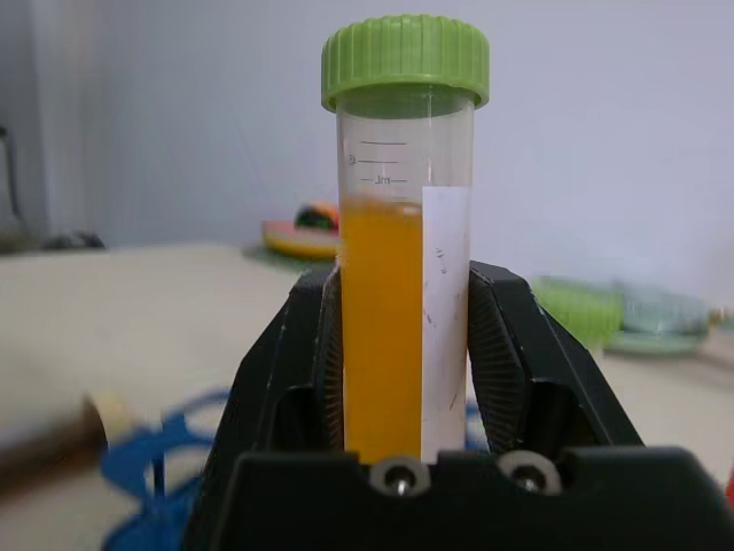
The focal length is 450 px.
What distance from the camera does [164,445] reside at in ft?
0.539

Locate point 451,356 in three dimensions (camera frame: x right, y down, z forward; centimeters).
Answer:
(1.8, 1.7, 9.2)

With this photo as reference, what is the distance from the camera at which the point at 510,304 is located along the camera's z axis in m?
0.079

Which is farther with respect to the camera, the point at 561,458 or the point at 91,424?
the point at 91,424

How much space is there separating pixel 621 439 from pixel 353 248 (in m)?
0.055

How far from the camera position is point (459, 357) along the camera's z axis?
94 mm

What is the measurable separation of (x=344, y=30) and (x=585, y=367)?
0.070 meters

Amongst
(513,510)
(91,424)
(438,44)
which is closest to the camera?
(513,510)

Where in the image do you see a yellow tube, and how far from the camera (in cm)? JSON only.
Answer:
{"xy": [404, 254], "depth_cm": 8.6}

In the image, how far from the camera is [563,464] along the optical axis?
6.0 centimetres

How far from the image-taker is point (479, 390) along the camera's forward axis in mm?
88

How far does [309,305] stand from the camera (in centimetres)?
8.2

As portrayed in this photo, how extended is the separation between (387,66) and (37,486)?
23.2cm

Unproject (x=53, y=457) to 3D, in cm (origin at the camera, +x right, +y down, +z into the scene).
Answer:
(-13.9, 8.2, 19.9)

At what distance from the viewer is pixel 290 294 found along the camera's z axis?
87mm

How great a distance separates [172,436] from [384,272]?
0.128 m

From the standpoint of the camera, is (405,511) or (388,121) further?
(388,121)

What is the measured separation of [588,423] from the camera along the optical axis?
64 mm
